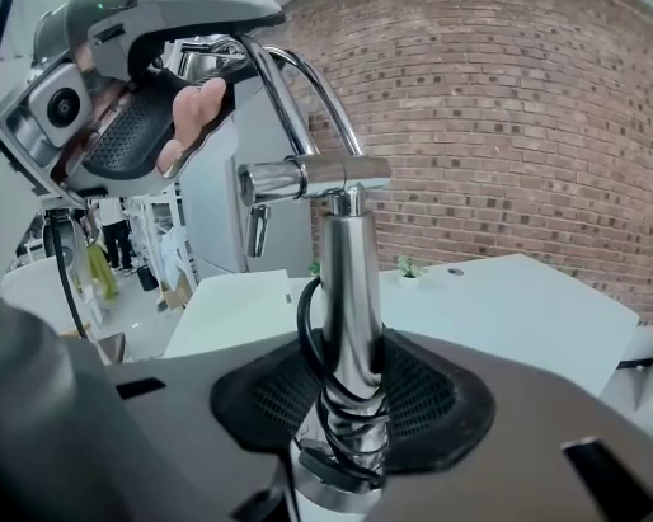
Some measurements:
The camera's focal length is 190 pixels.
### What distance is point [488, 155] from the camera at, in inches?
About 23.3 in.

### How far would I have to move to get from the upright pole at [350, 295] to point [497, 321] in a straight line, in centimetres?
About 48.9 cm.

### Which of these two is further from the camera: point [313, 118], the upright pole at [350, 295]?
Point [313, 118].

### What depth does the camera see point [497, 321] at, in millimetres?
About 351 mm.

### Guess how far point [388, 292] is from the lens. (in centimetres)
About 52.1 cm.

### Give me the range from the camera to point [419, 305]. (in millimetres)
About 455 mm.

